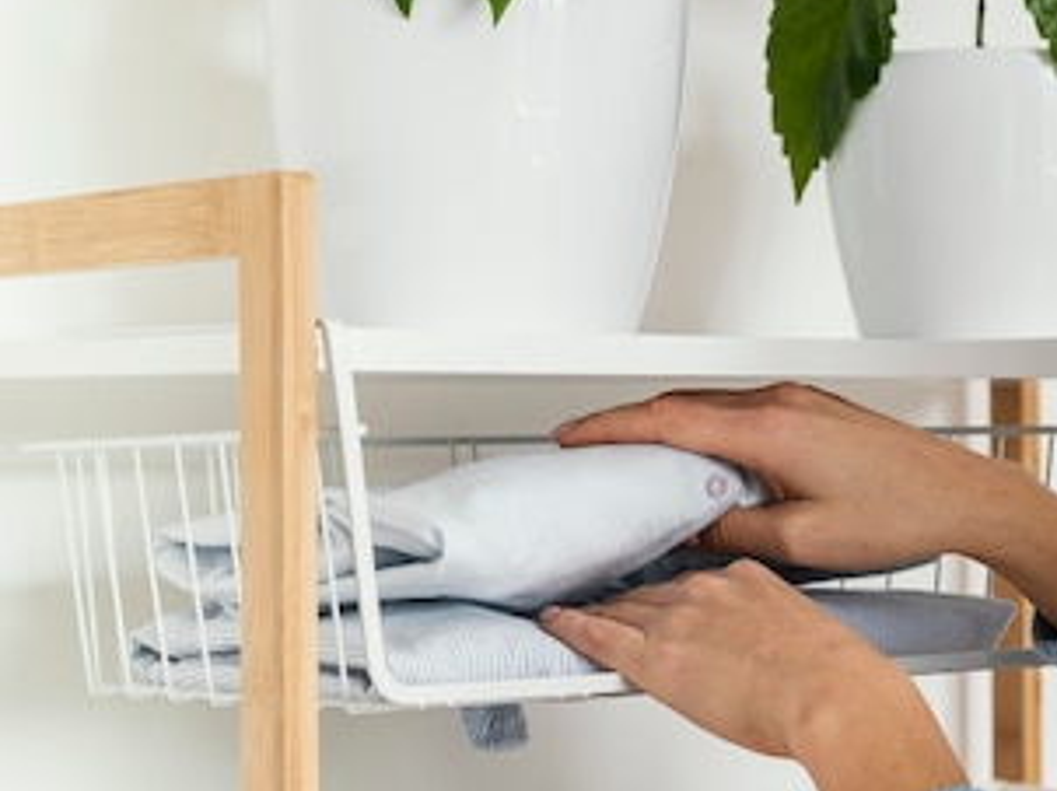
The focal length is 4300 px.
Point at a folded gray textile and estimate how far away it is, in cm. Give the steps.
Location: (519, 649)
Opposite edges: (134, 663), (1009, 614)
Apparent size = √((1009 − 134)² + (663 − 614)²) = 876 px
Actual size ≈ 36.6 cm
Distance from the camera = focal length × actual size / apparent size = 4300 × 36.6 / 876 = 179.7 cm
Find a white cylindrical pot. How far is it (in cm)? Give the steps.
Location: (481, 134)
Opposite edges: (271, 82), (670, 180)
Apparent size = √((670 − 271)² + (180 − 82)²) = 411 px
Actual size ≈ 17.9 cm
Distance from the camera = focal length × actual size / apparent size = 4300 × 17.9 / 411 = 187.3 cm
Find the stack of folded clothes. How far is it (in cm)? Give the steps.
Location: (502, 579)
Opposite edges: (131, 642), (999, 600)
Apparent size = √((999 − 131)² + (642 − 600)²) = 869 px
Actual size ≈ 36.3 cm
Distance from the camera = focal length × actual size / apparent size = 4300 × 36.3 / 869 = 179.6 cm
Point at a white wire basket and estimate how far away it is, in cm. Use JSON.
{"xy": [411, 638], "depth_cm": 177.1}
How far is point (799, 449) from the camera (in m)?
1.871
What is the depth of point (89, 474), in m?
2.095
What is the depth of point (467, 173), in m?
1.861
